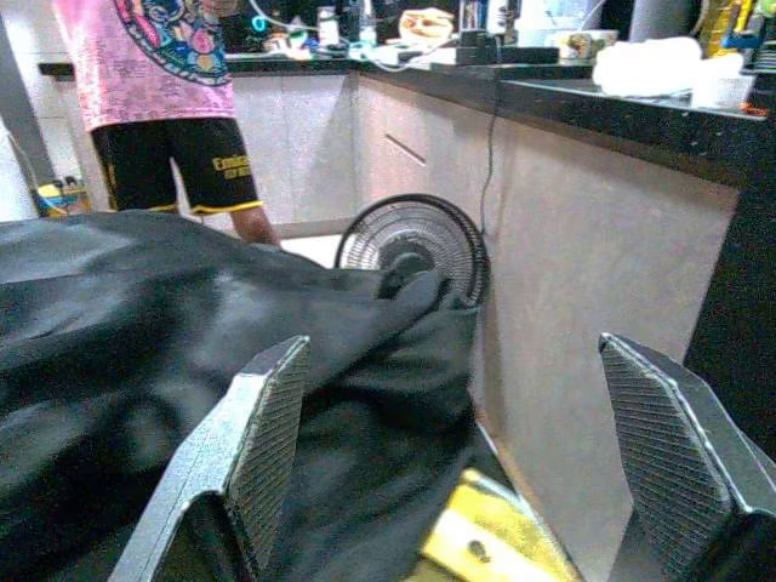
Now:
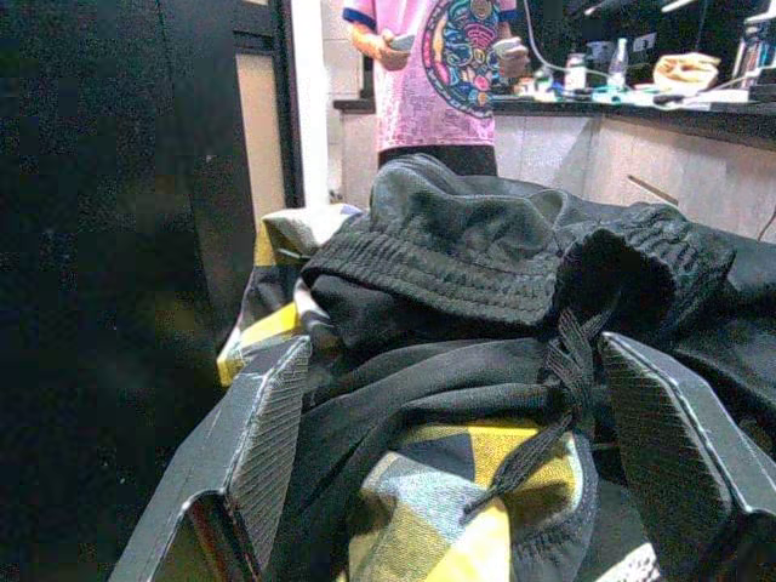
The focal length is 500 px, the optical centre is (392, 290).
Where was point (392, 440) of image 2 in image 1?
out of view
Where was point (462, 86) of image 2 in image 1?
[177, 47]
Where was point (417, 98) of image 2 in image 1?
[122, 63]
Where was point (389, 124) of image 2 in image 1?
[93, 95]
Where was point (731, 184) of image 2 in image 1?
[459, 142]
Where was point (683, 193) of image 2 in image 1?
[427, 151]
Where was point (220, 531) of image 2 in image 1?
on the gripper
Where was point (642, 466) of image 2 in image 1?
on the gripper
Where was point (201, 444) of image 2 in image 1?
on the gripper
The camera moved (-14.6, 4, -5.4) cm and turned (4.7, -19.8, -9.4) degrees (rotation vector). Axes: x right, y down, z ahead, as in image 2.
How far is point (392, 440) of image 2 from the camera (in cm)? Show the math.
Same point in image 1: out of view, so can't triangulate
Estimated depth ~ 16.4 cm
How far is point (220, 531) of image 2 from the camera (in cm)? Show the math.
Same point in image 1: it moves with the camera, so can't triangulate
Estimated depth ~ 6.8 cm
